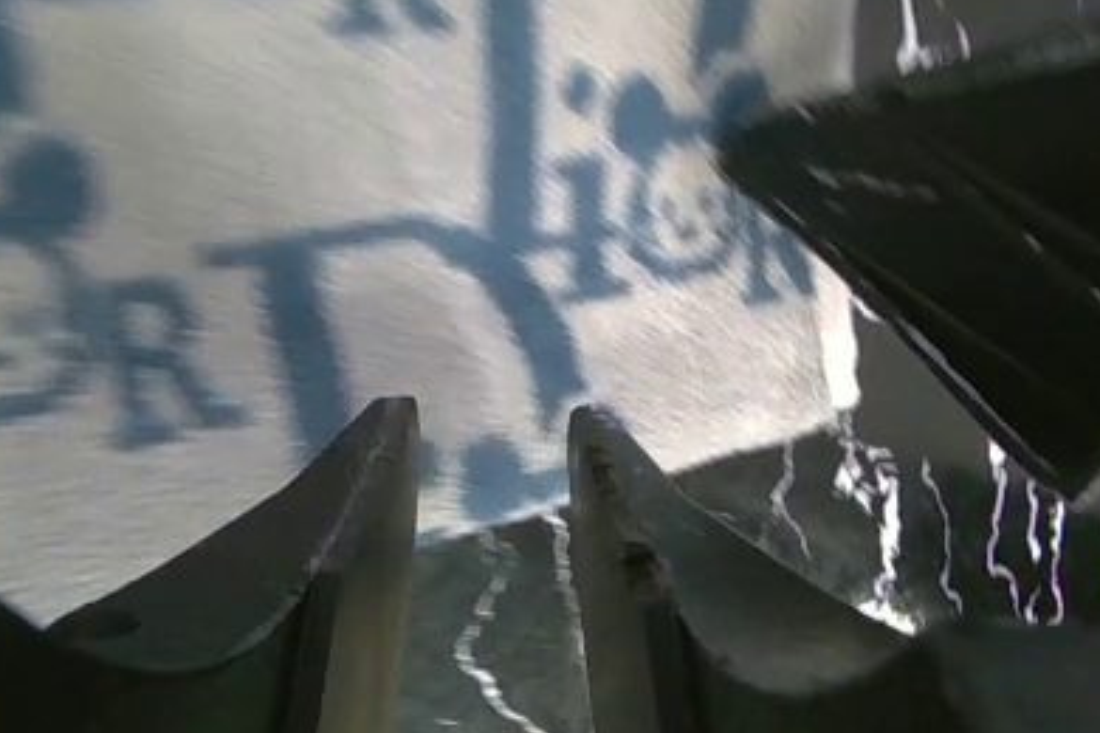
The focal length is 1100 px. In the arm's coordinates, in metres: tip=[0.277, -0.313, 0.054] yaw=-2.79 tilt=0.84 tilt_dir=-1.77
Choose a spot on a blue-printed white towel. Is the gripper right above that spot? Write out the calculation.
Blue-printed white towel: pixel (128, 77)
Going straight down, the gripper lands at: (407, 395)
Offset right in the image ~ -0.041 m
Offset up in the image ~ 0.048 m
Image right, in the arm's axes = (cos(yaw), sin(yaw)) = (cos(-2.79), sin(-2.79)) = (-0.939, -0.344)
Image up, in the arm's axes = (-sin(yaw), cos(yaw)) = (0.344, -0.939)
Move = offset right * image right + offset up * image up = -0.041 * (-0.939, -0.344) + 0.048 * (0.344, -0.939) = (0.055, -0.031) m
Goal = tip + move = (0.277, -0.313) + (0.055, -0.031) = (0.332, -0.344) m
Distance to move = sqrt(0.055**2 + (-0.031)**2) = 0.063 m
Lined up (within 0.02 m)? 0.063 >= 0.02, so no
